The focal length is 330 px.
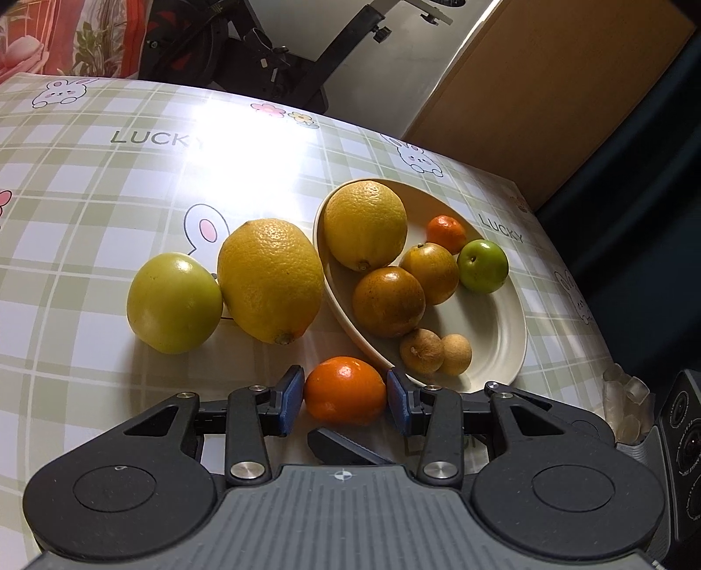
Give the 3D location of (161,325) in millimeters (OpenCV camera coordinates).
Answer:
(-76, 12, 122)

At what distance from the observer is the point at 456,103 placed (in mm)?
494

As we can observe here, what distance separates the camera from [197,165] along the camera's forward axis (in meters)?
0.228

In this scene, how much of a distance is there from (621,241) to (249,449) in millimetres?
646

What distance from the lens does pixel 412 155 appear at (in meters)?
0.399

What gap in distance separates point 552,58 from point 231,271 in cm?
61.1

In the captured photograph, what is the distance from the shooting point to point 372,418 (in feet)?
0.463

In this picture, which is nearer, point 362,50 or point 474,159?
point 474,159

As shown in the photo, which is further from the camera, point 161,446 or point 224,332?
point 224,332

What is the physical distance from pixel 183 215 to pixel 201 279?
0.090 meters

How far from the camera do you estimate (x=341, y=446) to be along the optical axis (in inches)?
5.09

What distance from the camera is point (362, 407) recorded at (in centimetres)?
13.7

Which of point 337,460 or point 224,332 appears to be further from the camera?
point 224,332

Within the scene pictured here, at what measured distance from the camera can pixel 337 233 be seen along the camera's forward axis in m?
0.198

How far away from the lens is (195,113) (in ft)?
0.873

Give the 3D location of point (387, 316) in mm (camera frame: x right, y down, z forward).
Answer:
(25, 11, 182)

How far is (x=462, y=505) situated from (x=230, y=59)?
115.2 centimetres
